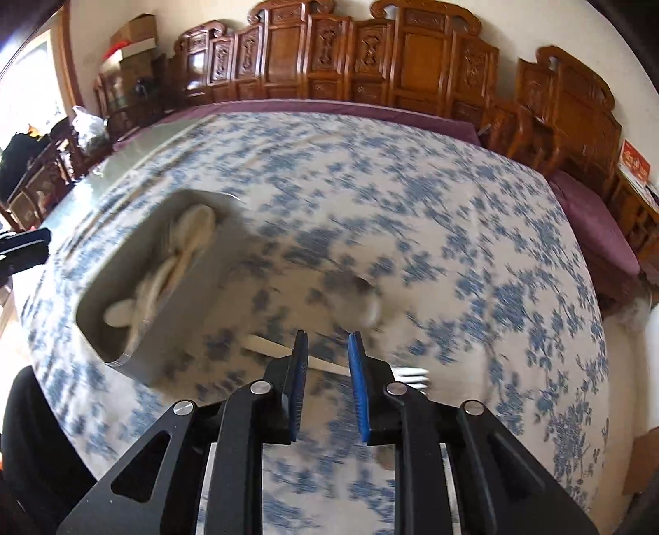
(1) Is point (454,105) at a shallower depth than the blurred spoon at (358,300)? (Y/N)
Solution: N
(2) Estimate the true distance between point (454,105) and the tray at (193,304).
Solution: About 125.0cm
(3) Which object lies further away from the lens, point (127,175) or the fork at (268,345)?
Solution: Point (127,175)
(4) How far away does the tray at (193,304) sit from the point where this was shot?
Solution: About 20.7cm
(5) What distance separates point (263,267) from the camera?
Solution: About 25.9cm
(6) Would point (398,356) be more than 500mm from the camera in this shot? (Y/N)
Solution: N
